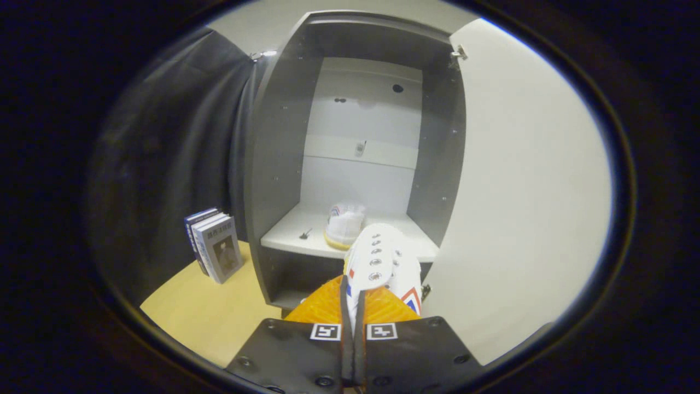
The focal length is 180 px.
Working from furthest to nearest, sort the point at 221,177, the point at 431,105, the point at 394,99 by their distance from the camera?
the point at 221,177 > the point at 394,99 > the point at 431,105

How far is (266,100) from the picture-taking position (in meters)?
0.207

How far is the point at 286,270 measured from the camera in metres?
0.439

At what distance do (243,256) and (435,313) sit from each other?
0.733 meters

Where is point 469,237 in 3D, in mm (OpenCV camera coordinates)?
(176, 58, 231)

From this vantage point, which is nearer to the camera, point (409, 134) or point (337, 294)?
point (337, 294)

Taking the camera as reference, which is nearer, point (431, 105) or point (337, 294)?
point (337, 294)

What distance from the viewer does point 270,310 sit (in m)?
0.403

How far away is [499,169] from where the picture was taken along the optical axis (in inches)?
7.10

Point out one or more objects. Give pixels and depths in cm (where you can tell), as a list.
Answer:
- open cabinet door (525, 191)
- shelf (290, 232): 32.6 cm
- table (208, 312)
- white shoe (383, 261)
- open shoe cabinet (273, 137): 27.6 cm

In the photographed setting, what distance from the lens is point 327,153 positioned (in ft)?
1.682

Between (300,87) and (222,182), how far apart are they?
70.3 cm

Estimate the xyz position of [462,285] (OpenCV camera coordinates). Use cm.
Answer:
(16.4, 14.3, 21.0)

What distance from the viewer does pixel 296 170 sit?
464 millimetres

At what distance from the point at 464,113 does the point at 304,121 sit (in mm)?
401

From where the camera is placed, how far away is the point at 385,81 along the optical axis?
45.0 cm

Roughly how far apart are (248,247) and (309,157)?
0.564m

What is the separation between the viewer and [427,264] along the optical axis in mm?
314
